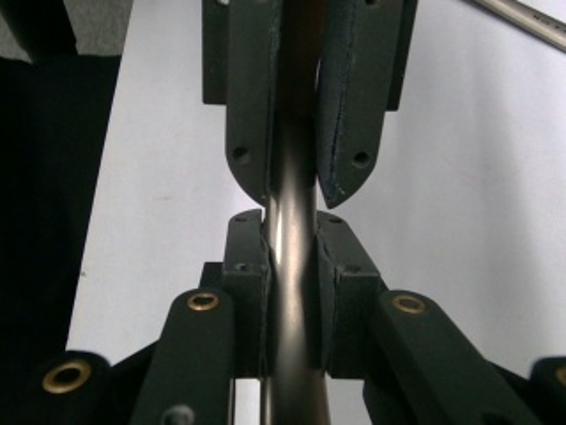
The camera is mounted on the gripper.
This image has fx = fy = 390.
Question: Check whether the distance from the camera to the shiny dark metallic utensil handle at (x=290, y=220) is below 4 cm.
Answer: no

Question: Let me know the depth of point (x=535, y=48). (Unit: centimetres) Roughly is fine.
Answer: 20 cm

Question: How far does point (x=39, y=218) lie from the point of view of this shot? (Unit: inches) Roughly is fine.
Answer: 8 in

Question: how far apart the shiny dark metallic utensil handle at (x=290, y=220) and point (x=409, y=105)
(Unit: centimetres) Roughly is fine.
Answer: 13 cm

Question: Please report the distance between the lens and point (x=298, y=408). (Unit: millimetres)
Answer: 68 mm

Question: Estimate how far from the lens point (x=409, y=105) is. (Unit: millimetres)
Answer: 186 mm

